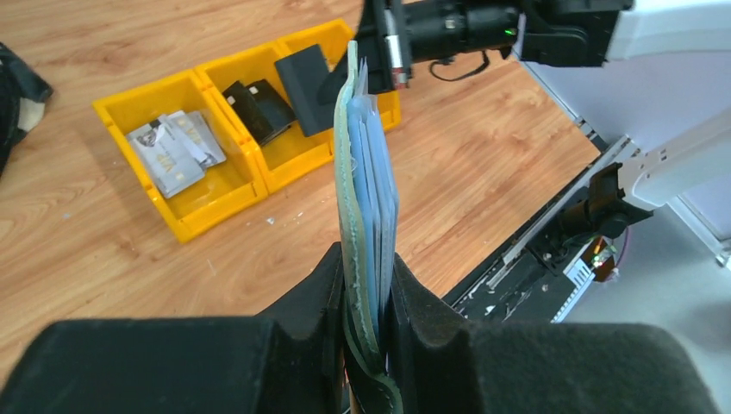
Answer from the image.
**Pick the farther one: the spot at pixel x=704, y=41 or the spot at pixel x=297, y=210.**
The spot at pixel x=297, y=210

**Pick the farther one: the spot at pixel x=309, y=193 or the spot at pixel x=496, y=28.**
The spot at pixel x=309, y=193

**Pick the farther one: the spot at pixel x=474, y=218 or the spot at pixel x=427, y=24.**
The spot at pixel x=474, y=218

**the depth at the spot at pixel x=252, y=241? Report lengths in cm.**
48 cm

